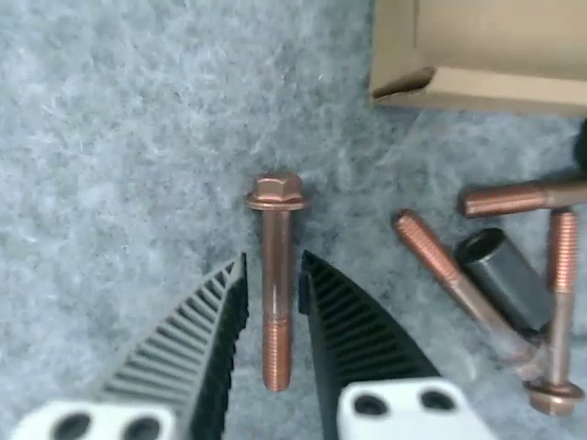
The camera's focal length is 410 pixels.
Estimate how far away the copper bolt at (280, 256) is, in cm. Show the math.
Physical size ≈ 5.8 cm
Opposite edges: (273, 174), (290, 352)
Apparent size = √((290 − 273)² + (352 − 174)²) = 179 px
Distance = focal length × physical size ÷ apparent size = 410 × 5.8 ÷ 179 = 13.3 cm
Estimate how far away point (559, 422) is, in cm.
15.2
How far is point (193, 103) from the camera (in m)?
0.129
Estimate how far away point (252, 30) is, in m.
0.128
